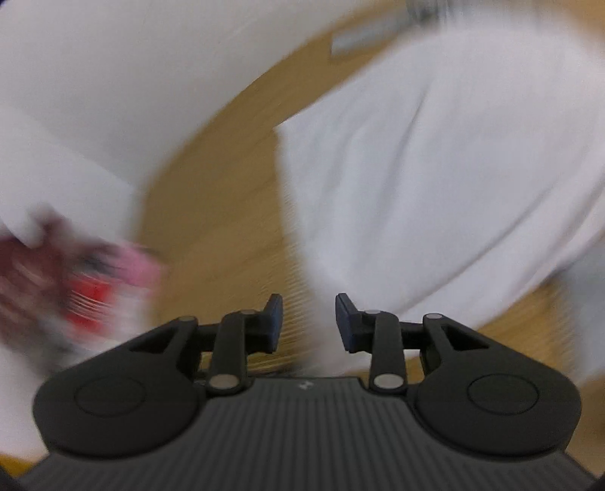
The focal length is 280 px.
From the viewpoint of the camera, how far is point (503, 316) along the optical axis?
184mm

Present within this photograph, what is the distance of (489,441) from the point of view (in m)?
0.039

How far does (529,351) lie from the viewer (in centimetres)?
15.9

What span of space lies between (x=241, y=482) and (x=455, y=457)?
0.133ft

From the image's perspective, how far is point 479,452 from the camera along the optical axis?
0.038 m

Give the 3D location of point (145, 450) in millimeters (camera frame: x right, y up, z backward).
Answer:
(-33, -40, -40)

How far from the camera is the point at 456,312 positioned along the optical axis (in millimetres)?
214

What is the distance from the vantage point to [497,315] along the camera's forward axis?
18.8 centimetres

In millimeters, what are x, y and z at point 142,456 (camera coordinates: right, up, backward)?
(-33, -40, -37)

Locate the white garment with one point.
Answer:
(435, 182)

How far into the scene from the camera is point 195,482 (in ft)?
0.110

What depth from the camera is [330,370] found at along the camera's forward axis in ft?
0.859
